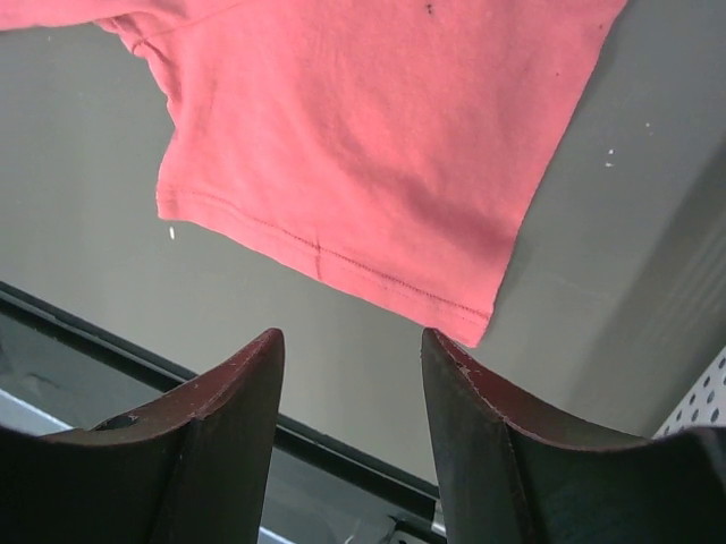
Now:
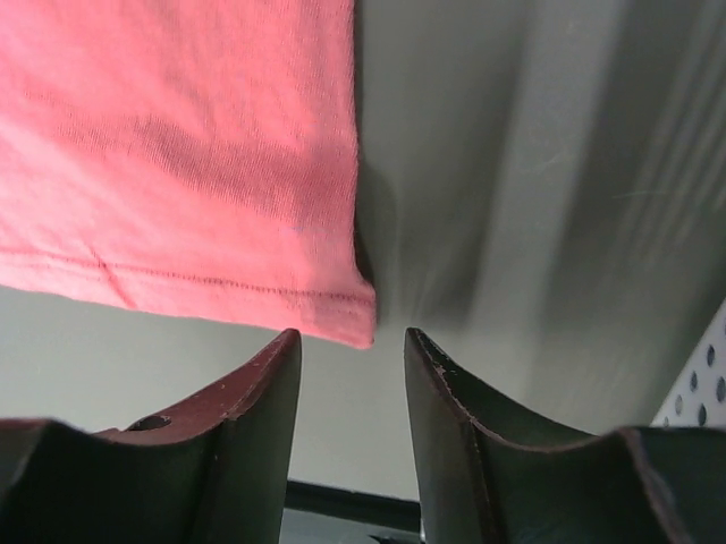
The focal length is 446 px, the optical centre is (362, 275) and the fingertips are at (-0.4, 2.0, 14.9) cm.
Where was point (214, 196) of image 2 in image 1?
[430, 228]
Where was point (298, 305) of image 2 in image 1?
[438, 308]
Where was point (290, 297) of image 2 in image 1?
[435, 301]
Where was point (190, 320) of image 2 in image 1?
[355, 298]
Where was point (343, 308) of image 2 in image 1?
[467, 317]
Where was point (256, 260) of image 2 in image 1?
[426, 271]
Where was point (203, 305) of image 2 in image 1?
[370, 291]
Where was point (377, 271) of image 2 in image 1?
[500, 300]
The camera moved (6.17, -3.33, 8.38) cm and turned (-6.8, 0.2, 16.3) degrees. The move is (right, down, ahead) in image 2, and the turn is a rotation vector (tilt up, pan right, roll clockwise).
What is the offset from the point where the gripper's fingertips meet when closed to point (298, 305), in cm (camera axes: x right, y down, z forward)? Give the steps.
Match in image 1: (438, 308)
Lens distortion: small
With the camera's turn undone = (438, 308) rotated by (6.8, -0.2, -16.3) degrees = (435, 233)
Shift in x = 435 − 298 = 137 px
Pixels from centre = 435 − 362 = 73 px
Depth = (focal length × move right − pixels from centre × move ahead) ÷ shift = (446 × 6.17 − 73 × 8.38) ÷ 137 = (2751.82 − 611.74) ÷ 137 = 2140.08 ÷ 137 = 15.6 cm
Right of the camera = (x − centre x) × depth ÷ focal length = (298 − 362) × 15.6 ÷ 446 = -2.2 cm
Down from the camera = (y − centre y) × depth ÷ focal length = (305 − 275) × 15.6 ÷ 446 = 1.0 cm
Offset = (right, down, depth) − fingertips = (-2.2, 1.0, 15.6) − (-0.4, 2.0, 14.9) = (-1.8, -1.0, 0.7) cm
Between the fingers? maybe
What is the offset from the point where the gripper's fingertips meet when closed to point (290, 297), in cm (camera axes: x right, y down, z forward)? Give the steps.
Match in image 1: (435, 301)
Lens distortion: small
With the camera's turn undone = (435, 301) rotated by (6.8, -0.2, -16.3) degrees = (431, 227)
Shift in x = 431 − 290 = 141 px
Pixels from centre = 431 − 362 = 69 px
Depth = (focal length × move right − pixels from centre × move ahead) ÷ shift = (446 × 6.17 − 69 × 8.38) ÷ 141 = (2751.82 − 578.22) ÷ 141 = 2173.6 ÷ 141 = 15.4 cm
Right of the camera = (x − centre x) × depth ÷ focal length = (290 − 362) × 15.4 ÷ 446 = -2.5 cm
Down from the camera = (y − centre y) × depth ÷ focal length = (297 − 275) × 15.4 ÷ 446 = 0.8 cm
Offset = (right, down, depth) − fingertips = (-2.5, 0.8, 15.4) − (-0.4, 2.0, 14.9) = (-2.1, -1.2, 0.5) cm
Between the fingers? maybe
